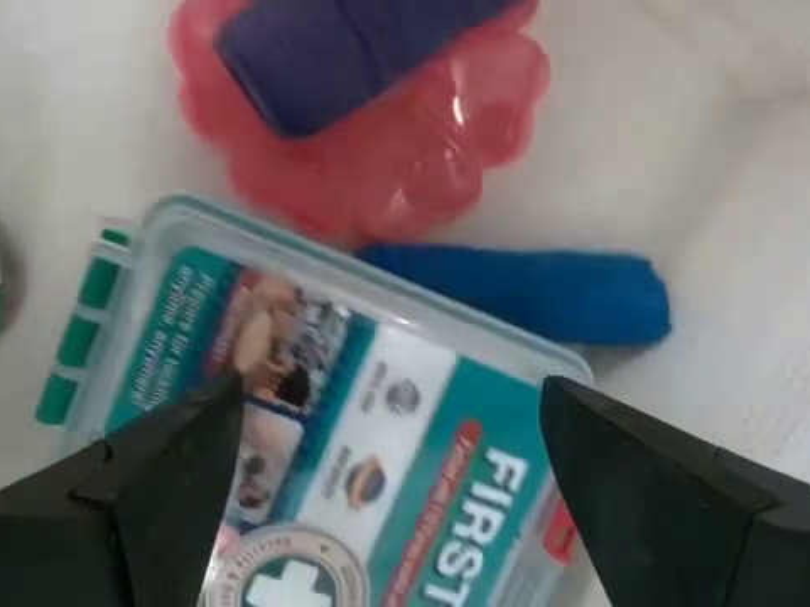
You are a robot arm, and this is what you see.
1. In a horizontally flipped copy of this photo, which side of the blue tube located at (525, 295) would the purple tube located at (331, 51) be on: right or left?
right
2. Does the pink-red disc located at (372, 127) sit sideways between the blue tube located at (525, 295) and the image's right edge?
no
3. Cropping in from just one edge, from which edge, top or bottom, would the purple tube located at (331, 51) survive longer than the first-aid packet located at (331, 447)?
bottom
